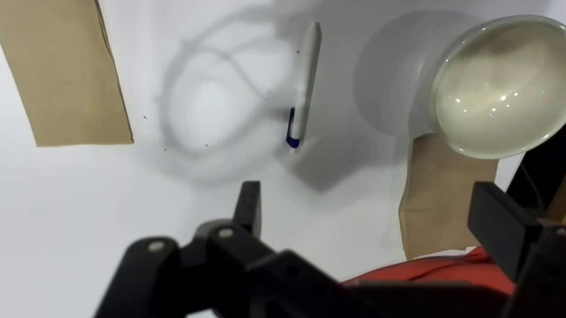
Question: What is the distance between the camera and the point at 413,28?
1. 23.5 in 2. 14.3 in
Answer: 2

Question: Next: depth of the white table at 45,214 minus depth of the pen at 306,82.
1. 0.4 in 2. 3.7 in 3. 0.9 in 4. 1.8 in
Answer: 2

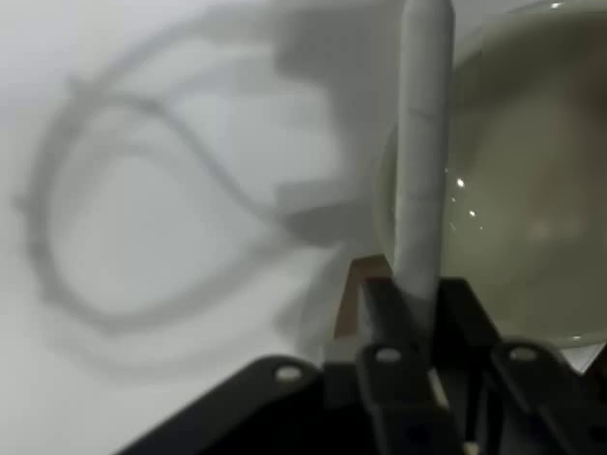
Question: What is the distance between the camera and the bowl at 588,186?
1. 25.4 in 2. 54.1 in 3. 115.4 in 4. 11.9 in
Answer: 4

